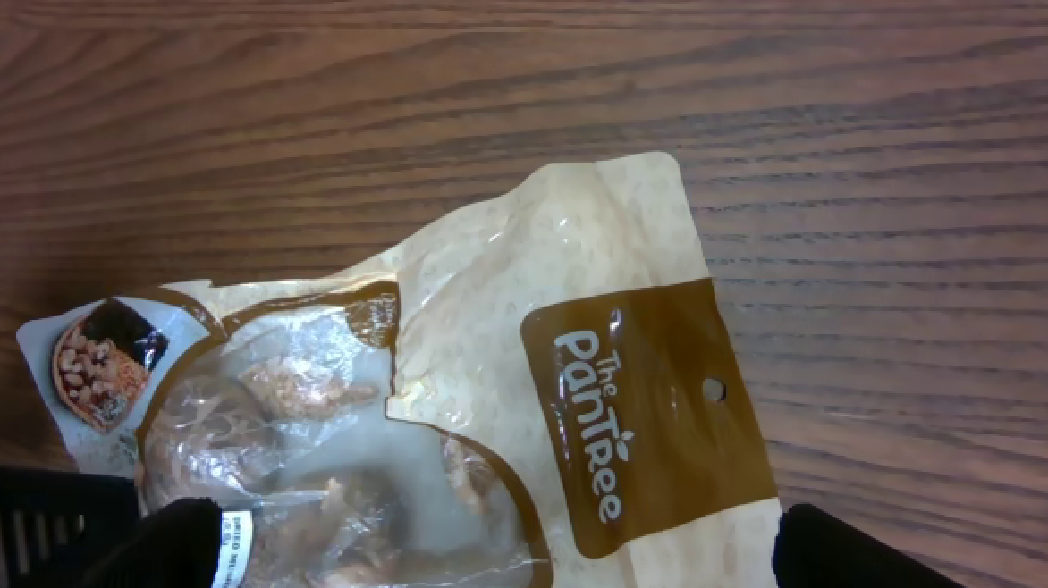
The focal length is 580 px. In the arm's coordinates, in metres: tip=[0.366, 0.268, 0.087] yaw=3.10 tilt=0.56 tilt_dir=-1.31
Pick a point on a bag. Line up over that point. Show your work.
Bag: pixel (456, 419)
Going straight down, the gripper lands at: (547, 470)
Error right in the picture ≈ -0.026 m
Error up in the picture ≈ 0.014 m
Picture right, in the arm's axes = (cos(yaw), sin(yaw)) = (cos(3.10), sin(3.10)) = (-0.999, 0.042)
Picture up, in the arm's axes = (-sin(yaw), cos(yaw)) = (-0.042, -0.999)
Move = error right × picture right + error up × picture up = -0.026 × (-0.999, 0.042) + 0.014 × (-0.042, -0.999) = (0.025, -0.015) m
New position = tip + move = (0.366, 0.268) + (0.025, -0.015) = (0.391, 0.253) m
Distance to move = √(0.025² + (-0.015)²) = 0.029 m
Lined up to begin with (within 0.02 m)? 0.029 ≥ 0.02, so no
